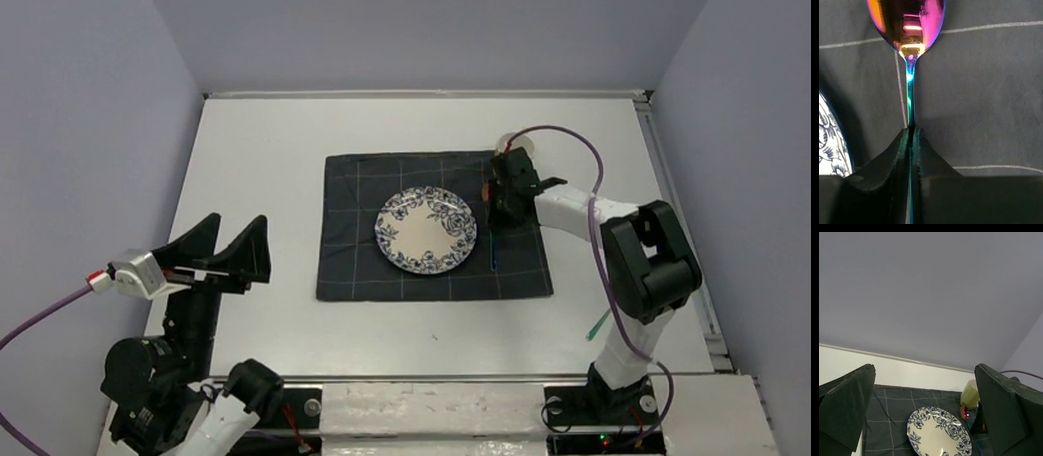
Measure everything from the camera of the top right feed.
Query: How far ahead of the fingertips, along the approach axis, is the iridescent spoon near (904, 2)?
Result: Still 1.1 inches.
